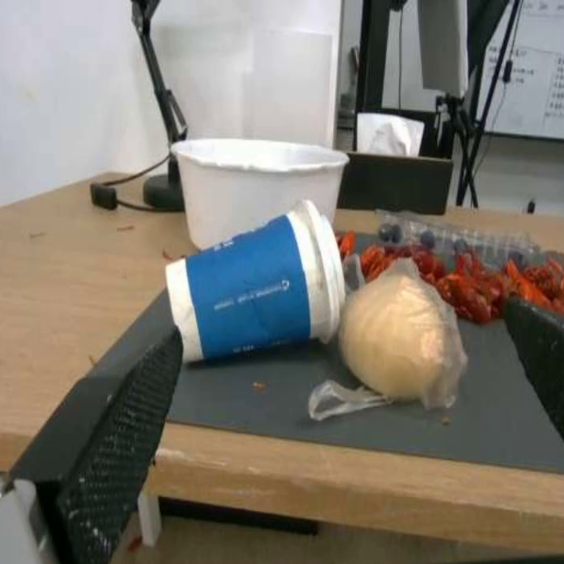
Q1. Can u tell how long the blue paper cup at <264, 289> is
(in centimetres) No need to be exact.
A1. 12cm

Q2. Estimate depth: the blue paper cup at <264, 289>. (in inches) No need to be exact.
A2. 11in

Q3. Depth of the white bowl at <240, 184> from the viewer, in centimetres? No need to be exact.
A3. 41cm

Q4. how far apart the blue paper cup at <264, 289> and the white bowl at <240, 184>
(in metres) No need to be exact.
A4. 0.16m

